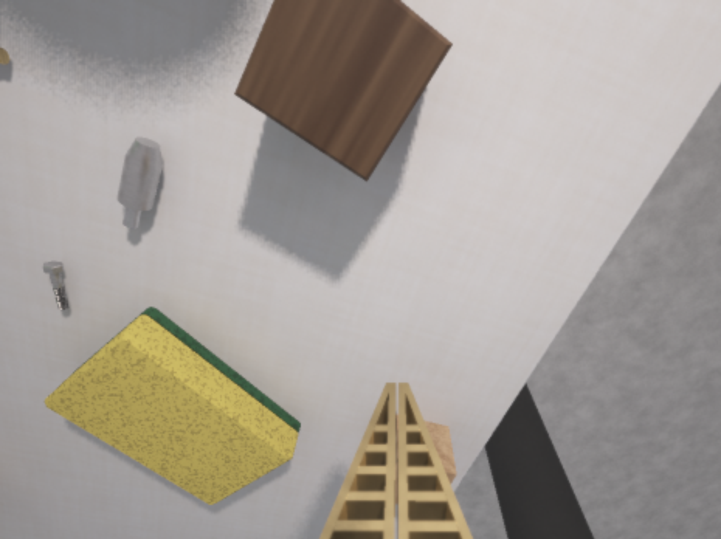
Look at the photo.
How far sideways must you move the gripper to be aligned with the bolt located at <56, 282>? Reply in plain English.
Roughly 14.9 centimetres left for the bolt located at <56, 282>.
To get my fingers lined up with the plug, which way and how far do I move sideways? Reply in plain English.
Close to 9.5 centimetres left.
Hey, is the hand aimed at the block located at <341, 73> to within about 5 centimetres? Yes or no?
No
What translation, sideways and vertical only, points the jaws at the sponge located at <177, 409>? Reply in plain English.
I'd say 10.2 centimetres left and 5.3 centimetres down.
